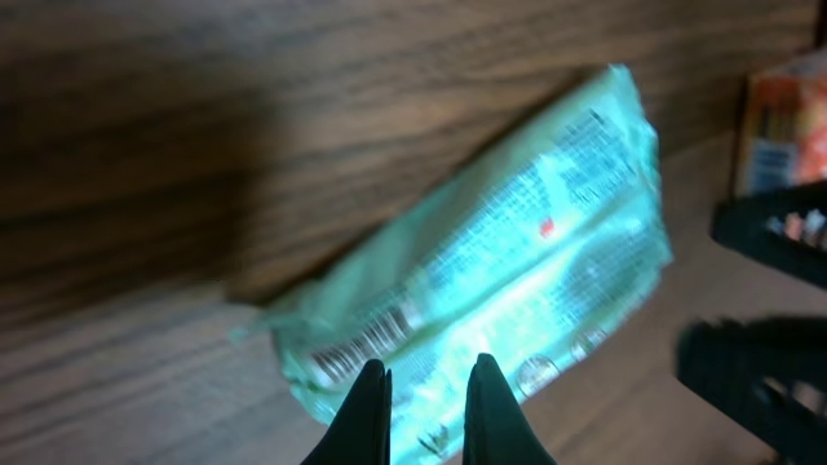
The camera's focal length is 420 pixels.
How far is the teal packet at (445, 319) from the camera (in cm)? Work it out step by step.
Real size: about 12.3 cm
Edge pixels: (311, 415), (655, 169)
Apparent size = sqrt((655 - 311)^2 + (415 - 169)^2) = 423 px
Distance = focal length * real size / apparent size = 420 * 12.3 / 423 = 12.2 cm
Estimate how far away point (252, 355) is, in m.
0.111
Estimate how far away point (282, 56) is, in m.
0.093
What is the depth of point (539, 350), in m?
0.131
